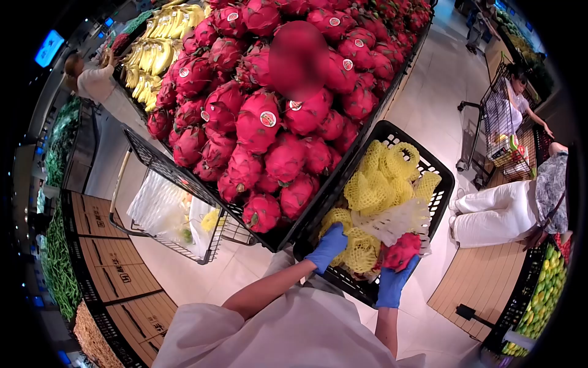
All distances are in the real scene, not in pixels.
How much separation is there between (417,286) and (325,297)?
59.99 inches

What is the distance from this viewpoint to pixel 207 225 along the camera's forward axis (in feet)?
2.517

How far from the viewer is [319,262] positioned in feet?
1.256

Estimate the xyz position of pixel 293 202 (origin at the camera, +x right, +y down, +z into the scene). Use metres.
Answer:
(0.002, 0.029, 0.402)

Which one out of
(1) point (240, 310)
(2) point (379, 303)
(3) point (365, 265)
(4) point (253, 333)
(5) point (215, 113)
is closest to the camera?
(4) point (253, 333)

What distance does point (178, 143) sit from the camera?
1.356ft

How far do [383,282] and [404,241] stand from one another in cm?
11.6

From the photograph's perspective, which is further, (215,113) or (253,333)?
(215,113)

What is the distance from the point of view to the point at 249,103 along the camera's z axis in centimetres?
31.4

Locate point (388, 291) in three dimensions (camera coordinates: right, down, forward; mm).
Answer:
(230, 248, 362)

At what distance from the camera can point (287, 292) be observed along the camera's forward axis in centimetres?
40.0

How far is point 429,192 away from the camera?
1.545ft

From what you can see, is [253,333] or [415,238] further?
[415,238]

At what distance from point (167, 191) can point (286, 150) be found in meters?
0.755

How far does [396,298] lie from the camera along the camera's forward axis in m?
0.347

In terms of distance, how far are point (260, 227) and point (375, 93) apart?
51.8 centimetres

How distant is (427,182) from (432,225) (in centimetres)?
13.8

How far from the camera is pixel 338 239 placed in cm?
43.4

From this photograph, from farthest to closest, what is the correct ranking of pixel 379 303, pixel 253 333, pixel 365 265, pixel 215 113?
pixel 365 265 > pixel 379 303 > pixel 215 113 > pixel 253 333

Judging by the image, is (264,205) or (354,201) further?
(354,201)

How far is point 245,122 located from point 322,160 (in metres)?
0.192

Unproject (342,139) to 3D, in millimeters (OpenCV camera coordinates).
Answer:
(131, -128, 472)

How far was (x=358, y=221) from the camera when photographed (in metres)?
0.558
